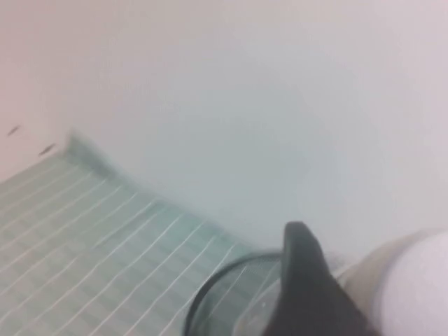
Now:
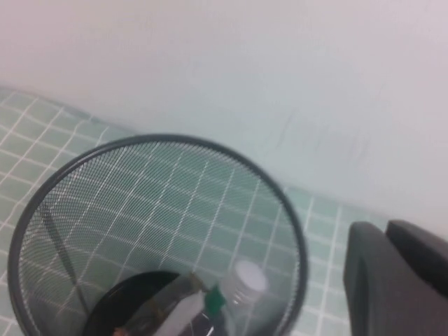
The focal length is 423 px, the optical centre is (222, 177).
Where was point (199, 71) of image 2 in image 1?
[322, 216]
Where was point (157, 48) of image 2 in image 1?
[284, 194]
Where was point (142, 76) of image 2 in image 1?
[266, 217]
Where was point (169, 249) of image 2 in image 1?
out of view
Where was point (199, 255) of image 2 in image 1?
out of view
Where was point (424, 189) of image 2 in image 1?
out of view
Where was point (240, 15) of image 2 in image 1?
[367, 170]
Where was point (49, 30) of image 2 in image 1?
[190, 175]
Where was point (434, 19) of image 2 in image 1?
out of view
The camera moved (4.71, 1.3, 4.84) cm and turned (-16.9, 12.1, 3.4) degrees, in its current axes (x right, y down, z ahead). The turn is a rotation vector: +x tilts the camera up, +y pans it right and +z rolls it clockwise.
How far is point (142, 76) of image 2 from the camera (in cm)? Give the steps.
Same point in image 1: (266, 217)
Lens distortion: small
With the camera's turn undone = (266, 217) rotated by (16.9, -12.1, -3.4) degrees = (174, 91)
Disparity in x = 174 − 142 = 32 px
Pixels from centre = 174 − 222 = -48 px
Depth = (focal length × move right − pixels from centre × move ahead) / disparity = (423 × 4.71 − (-48) × 4.84) / 32 = (1992.33 − (-232.32)) / 32 = 2224.65 / 32 = 69.5 cm
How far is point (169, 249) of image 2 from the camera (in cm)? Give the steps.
Same point in image 1: out of view, so can't triangulate
Depth ≈ 69.4 cm
